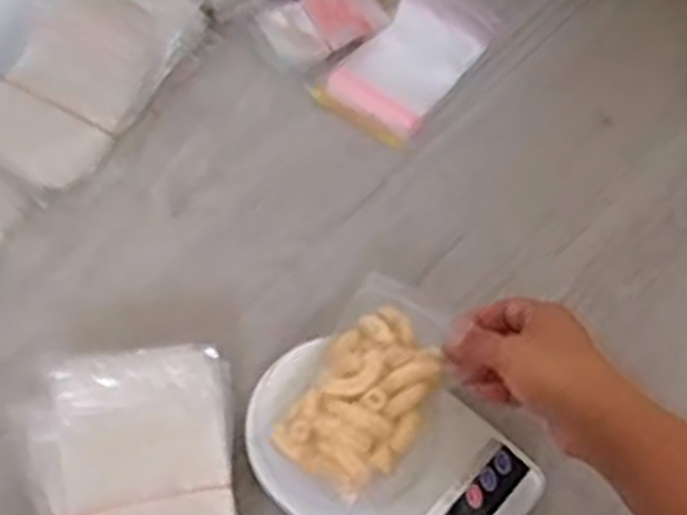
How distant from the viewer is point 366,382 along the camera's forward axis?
638 mm

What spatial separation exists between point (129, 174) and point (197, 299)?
0.12 meters

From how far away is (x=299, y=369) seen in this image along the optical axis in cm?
66.2

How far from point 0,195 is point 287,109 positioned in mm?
238

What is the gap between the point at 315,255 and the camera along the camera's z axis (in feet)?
2.52

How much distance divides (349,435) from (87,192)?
0.29 metres

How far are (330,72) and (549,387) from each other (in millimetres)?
353

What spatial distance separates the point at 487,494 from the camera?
669mm

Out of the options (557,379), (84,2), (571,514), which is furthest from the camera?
(84,2)

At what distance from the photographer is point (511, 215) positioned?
2.554 feet

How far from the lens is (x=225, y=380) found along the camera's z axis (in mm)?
695

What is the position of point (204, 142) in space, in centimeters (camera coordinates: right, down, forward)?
(-11.2, -9.2, 81.1)

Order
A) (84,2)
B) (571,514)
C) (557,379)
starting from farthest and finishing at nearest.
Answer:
(84,2) > (571,514) > (557,379)

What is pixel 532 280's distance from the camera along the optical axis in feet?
2.48

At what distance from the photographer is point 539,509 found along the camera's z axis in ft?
2.19

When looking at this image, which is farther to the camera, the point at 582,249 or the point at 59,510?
the point at 582,249

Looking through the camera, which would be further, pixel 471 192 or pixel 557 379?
pixel 471 192

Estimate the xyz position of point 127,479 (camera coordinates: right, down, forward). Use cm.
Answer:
(-13.4, 13.8, 63.1)

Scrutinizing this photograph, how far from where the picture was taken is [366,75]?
0.83 metres

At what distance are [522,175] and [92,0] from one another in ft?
1.16

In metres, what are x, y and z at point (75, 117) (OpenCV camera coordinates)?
(-0.208, -0.109, 0.776)

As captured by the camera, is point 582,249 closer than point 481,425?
No

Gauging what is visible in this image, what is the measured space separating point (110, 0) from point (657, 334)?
1.538 feet
